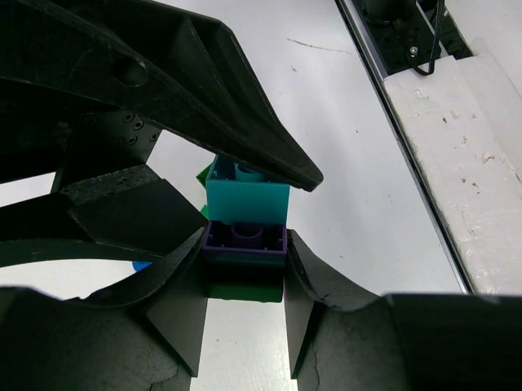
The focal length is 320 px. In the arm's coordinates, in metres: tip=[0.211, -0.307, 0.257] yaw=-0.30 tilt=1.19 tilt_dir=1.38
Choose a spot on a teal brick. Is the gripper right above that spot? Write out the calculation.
Teal brick: pixel (246, 196)
Spot straight below the gripper: (247, 235)
Offset right in the picture ≈ 0.008 m
Offset up in the picture ≈ 0.010 m
Picture right, in the arm's axes = (cos(yaw), sin(yaw)) = (cos(-0.30), sin(-0.30)) = (0.955, -0.296)
Picture up, in the arm's axes = (-sin(yaw), cos(yaw)) = (0.296, 0.955)
Move = offset right * picture right + offset up * picture up = 0.008 * (0.955, -0.296) + 0.010 * (0.296, 0.955) = (0.011, 0.007) m
New position = tip + move = (0.211, -0.307) + (0.011, 0.007) = (0.222, -0.300) m
Length of the move = sqrt(0.011^2 + 0.007^2) = 0.013 m
Lined up (within 0.02 m)? 0.013 < 0.02, so yes
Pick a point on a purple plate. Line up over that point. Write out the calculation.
Purple plate: pixel (245, 238)
Spot straight below the gripper: (247, 235)
Offset right in the picture ≈ 0.007 m
Offset up in the picture ≈ -0.005 m
Picture right, in the arm's axes = (cos(yaw), sin(yaw)) = (cos(-0.30), sin(-0.30)) = (0.955, -0.296)
Picture up, in the arm's axes = (-sin(yaw), cos(yaw)) = (0.296, 0.955)
Move = offset right * picture right + offset up * picture up = 0.007 * (0.955, -0.296) + (-0.005) * (0.296, 0.955) = (0.005, -0.007) m
New position = tip + move = (0.211, -0.307) + (0.005, -0.007) = (0.216, -0.314) m
Length of the move = sqrt(0.005^2 + (-0.007)^2) = 0.009 m
Lined up already (within 0.02 m)? 0.009 < 0.02, so yes
